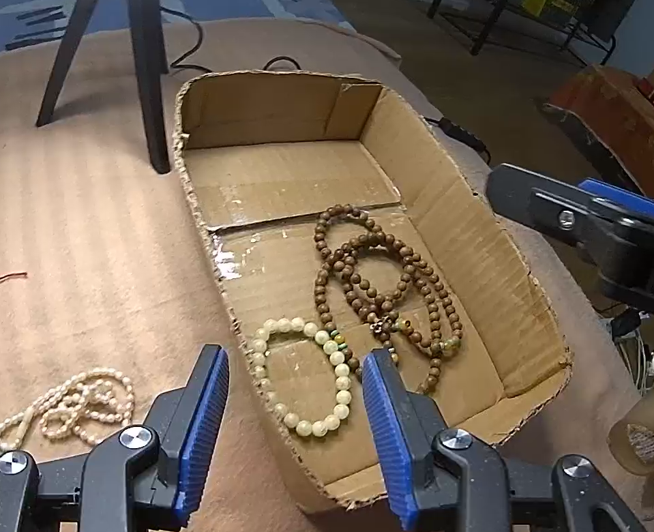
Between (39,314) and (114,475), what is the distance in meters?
0.178

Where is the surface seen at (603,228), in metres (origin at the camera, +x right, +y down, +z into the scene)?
(0.070, -0.009, 0.090)

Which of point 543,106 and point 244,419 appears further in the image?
point 543,106

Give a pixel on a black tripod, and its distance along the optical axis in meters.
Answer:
(134,20), 0.216 meters

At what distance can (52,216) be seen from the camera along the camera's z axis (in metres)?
0.229

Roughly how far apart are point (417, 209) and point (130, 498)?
28.5 centimetres

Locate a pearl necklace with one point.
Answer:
(65, 407)

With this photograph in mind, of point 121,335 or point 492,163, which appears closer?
point 121,335

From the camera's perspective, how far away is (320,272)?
10.25 inches

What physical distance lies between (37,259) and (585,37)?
3.091 meters

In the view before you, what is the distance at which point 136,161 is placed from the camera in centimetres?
27.6

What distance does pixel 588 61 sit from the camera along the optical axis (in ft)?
7.783

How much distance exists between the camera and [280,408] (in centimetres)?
20.1

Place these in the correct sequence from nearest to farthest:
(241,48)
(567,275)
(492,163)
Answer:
(567,275) < (241,48) < (492,163)

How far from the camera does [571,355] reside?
208mm

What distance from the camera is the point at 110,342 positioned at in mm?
201

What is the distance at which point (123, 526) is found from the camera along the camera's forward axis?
0.170 feet

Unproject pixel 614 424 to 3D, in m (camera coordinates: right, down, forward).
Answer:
(0.247, 0.136, 0.279)

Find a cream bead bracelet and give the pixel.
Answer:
(311, 374)

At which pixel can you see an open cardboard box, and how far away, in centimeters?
(455, 176), 27.9 centimeters

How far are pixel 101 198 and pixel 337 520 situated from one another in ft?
0.799

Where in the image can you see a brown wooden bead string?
(387, 286)
